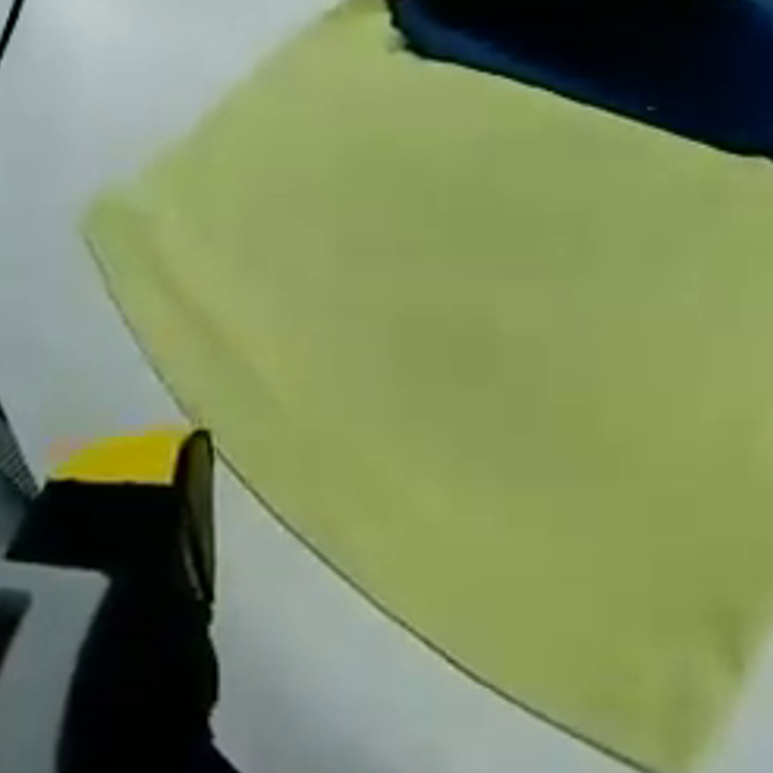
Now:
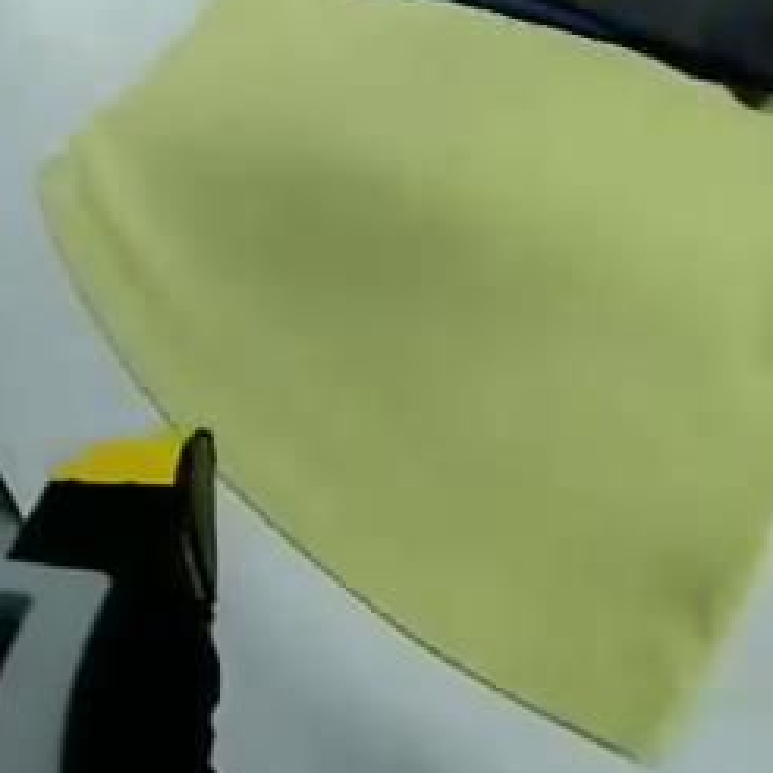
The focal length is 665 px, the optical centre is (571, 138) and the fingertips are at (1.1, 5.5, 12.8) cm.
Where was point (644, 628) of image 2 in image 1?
[675, 662]
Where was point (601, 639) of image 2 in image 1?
[638, 672]
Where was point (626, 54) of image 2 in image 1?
[664, 136]
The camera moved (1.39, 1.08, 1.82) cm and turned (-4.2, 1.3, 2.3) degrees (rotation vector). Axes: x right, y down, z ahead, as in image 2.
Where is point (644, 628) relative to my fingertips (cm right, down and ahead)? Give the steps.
Same point in image 1: (675, 662)
Lens distortion: too large to triangulate
Estimated depth ≈ 14.1 cm
Right of the camera ≈ 1.9 cm
Down from the camera ≈ 13.0 cm
From the fingertips = (right, down, depth) - fingertips = (1.9, 13.0, 14.1) - (1.1, 5.5, 12.8) = (0.8, 7.5, 1.3) cm
Between the fingers? no
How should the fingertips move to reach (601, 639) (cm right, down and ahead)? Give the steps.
Same point in image 1: (638, 672)
Lens distortion: too large to triangulate
Estimated depth ≈ 14.0 cm
Right of the camera ≈ 0.8 cm
Down from the camera ≈ 13.3 cm
From the fingertips = (right, down, depth) - fingertips = (0.8, 13.3, 14.0) - (1.1, 5.5, 12.8) = (-0.3, 7.8, 1.2) cm
Between the fingers? no
